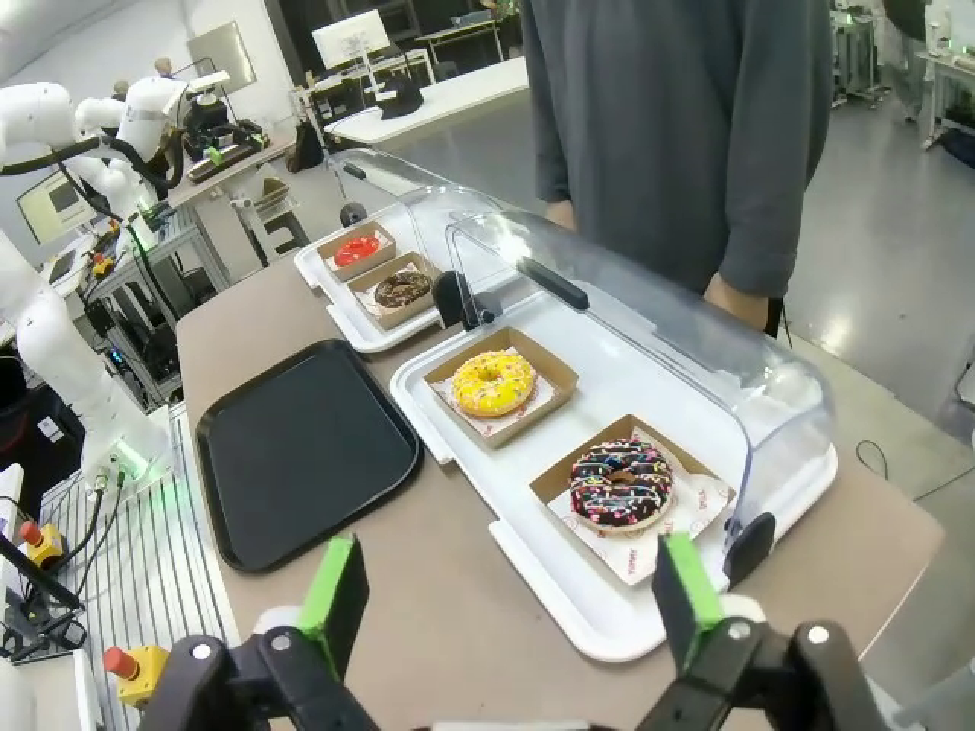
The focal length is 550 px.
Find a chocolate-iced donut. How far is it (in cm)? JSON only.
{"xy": [620, 486], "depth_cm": 45.5}
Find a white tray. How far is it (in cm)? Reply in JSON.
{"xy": [607, 617], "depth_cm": 40.2}
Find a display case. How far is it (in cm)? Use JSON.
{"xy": [576, 303], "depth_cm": 41.3}
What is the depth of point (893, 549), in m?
0.370
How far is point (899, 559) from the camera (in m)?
0.361
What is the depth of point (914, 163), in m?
2.378
